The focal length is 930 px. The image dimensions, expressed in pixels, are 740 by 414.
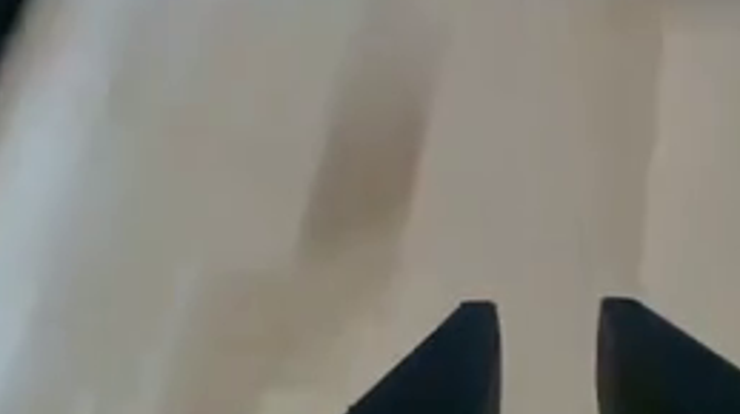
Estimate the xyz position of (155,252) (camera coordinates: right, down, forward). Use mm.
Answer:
(-93, 20, 417)

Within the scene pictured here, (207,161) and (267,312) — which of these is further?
(207,161)

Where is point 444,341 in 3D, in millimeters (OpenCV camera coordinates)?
(8, 13, 93)

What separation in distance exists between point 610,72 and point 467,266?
0.092 metres

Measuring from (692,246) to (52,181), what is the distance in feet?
1.043

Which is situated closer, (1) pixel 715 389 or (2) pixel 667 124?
(1) pixel 715 389

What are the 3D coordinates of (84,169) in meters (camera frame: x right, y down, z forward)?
(-0.139, -0.018, 0.466)

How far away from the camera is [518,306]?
0.320 meters

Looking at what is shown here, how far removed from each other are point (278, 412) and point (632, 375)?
275mm

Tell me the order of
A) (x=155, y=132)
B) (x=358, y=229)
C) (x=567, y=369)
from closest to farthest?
1. (x=567, y=369)
2. (x=358, y=229)
3. (x=155, y=132)

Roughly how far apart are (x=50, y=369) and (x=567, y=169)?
0.789 feet

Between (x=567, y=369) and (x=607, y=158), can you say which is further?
(x=607, y=158)

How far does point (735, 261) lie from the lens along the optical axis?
0.290 metres

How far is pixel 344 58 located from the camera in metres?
0.418

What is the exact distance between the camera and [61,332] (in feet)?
1.384

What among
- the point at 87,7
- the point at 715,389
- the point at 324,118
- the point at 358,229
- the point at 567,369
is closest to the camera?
the point at 715,389

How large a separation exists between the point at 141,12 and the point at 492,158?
24.3 cm

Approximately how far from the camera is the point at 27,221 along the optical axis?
18.50 inches

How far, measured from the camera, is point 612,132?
1.093 ft

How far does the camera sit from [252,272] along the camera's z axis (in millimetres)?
385

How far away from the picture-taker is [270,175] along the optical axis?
0.406 metres

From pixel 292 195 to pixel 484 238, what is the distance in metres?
0.093

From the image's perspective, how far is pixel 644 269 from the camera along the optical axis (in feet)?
0.997
